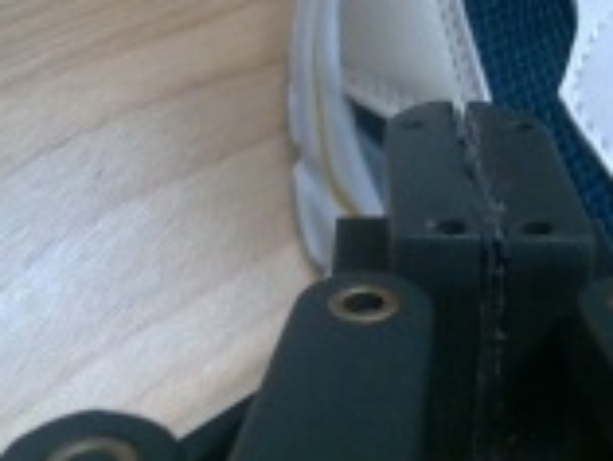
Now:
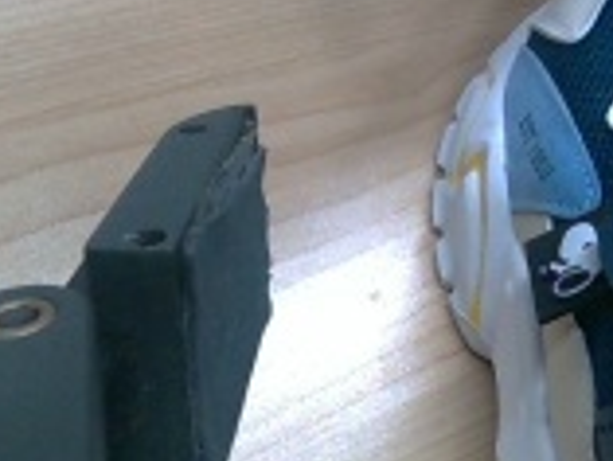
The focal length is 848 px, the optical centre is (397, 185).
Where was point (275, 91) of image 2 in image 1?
out of view
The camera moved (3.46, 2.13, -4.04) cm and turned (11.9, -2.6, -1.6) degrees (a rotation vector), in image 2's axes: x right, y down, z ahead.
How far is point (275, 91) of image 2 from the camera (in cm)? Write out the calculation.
Same point in image 1: out of view, so can't triangulate
Estimated depth ≈ 21.5 cm
